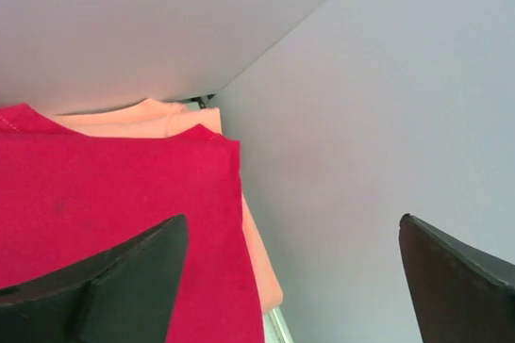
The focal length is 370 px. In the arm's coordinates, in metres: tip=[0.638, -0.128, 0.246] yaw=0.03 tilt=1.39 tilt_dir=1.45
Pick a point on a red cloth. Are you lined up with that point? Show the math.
Red cloth: at (71, 194)
Going straight down, the gripper lands at: (133, 287)
Offset right in the image ≈ -0.057 m
Offset up in the image ≈ 0.058 m
Image right, in the arm's axes = (cos(yaw), sin(yaw)) = (cos(0.03), sin(0.03)) = (1.000, 0.030)
Image up, in the arm's axes = (-sin(yaw), cos(yaw)) = (-0.030, 1.000)
Move = offset right · image right + offset up · image up = -0.057 · (1.000, 0.030) + 0.058 · (-0.030, 1.000) = (-0.059, 0.056) m
Goal = tip + move = (0.638, -0.128) + (-0.059, 0.056) = (0.579, -0.072) m
Distance to move = √((-0.059)² + 0.056²) = 0.081 m
Lined up (within 0.02 m)? 0.081 ≥ 0.02, so no
